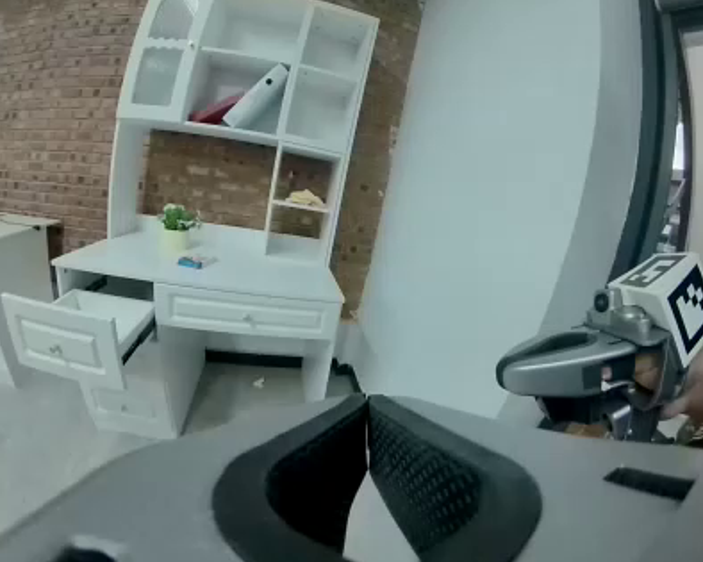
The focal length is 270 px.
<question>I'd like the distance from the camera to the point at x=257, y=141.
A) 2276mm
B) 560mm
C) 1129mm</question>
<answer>C)</answer>
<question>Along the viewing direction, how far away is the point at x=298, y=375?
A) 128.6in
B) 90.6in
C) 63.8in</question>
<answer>C)</answer>
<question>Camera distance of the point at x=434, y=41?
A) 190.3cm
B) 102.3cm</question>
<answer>B)</answer>
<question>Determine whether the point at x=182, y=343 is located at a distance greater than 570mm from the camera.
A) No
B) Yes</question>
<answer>B)</answer>
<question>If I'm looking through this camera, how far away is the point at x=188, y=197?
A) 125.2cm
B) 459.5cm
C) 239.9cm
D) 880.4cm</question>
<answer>A)</answer>
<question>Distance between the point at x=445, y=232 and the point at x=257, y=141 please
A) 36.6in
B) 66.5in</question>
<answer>A)</answer>
